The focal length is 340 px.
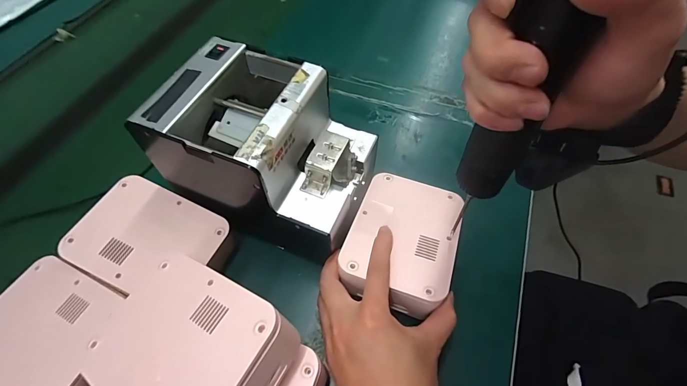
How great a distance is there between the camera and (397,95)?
496 mm

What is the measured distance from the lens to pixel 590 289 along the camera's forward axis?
421 millimetres

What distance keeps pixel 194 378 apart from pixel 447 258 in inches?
8.47

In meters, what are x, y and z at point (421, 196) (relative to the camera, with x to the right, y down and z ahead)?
(0.081, 0.004, 0.350)

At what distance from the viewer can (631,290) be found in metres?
1.165

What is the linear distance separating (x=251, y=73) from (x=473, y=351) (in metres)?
0.336

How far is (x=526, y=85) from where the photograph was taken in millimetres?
166

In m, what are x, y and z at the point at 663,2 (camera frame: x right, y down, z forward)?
(0.116, -0.069, 0.123)

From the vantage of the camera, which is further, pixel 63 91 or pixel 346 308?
pixel 63 91

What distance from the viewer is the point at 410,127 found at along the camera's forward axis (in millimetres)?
467

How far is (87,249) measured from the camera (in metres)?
0.310

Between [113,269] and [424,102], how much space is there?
420 millimetres

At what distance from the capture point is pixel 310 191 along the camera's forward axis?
315 mm

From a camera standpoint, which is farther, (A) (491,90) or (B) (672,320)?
(B) (672,320)

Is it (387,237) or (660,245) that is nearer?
(387,237)

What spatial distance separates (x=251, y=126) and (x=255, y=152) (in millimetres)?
54

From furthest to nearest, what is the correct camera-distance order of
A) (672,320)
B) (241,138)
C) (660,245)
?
(660,245) → (672,320) → (241,138)

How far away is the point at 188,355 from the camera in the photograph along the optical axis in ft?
0.708

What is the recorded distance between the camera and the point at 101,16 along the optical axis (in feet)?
2.143

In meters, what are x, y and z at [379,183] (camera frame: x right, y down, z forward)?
(0.038, -0.010, 0.359)

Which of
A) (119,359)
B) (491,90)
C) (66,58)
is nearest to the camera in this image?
(491,90)

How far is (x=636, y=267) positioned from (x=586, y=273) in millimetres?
144

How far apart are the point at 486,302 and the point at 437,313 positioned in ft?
0.228
